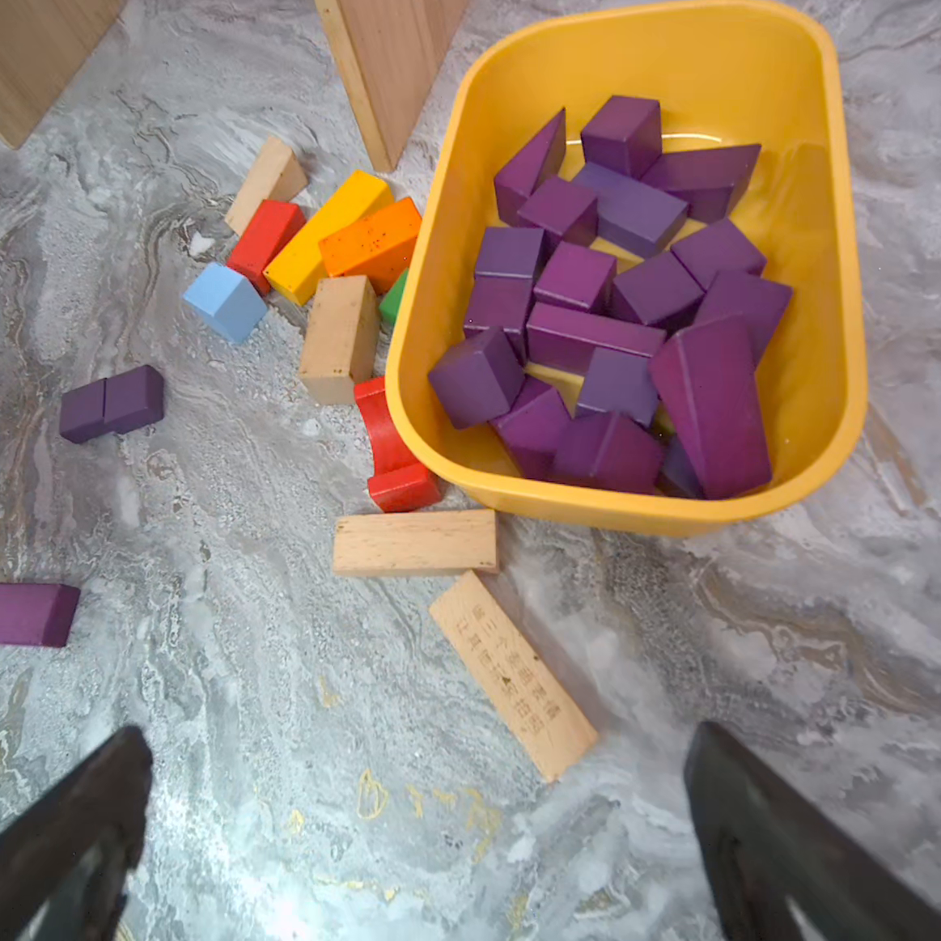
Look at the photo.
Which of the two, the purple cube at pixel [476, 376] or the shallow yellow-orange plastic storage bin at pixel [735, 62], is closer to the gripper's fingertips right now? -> The purple cube.
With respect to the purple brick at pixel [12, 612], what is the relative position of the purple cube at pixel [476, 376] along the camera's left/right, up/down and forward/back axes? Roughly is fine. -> Right by 236 mm / up by 109 mm / back by 46 mm.
